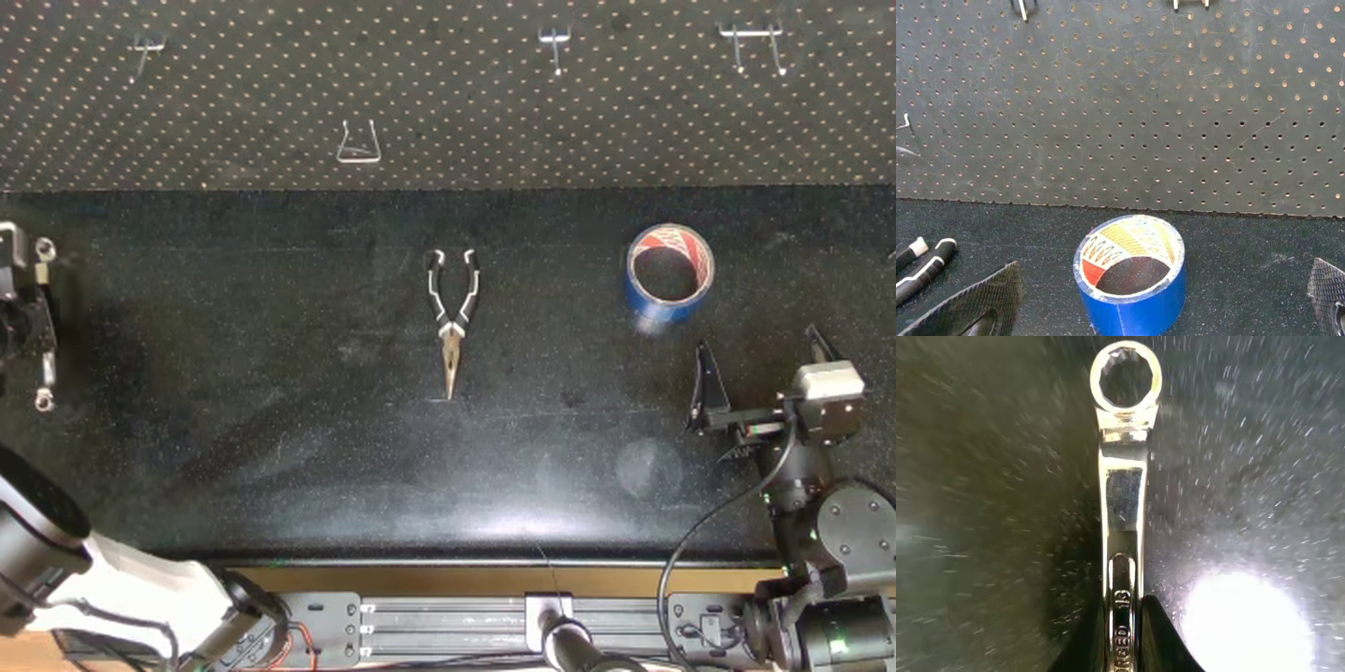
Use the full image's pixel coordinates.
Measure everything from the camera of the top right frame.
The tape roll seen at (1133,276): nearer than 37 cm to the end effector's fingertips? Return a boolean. True
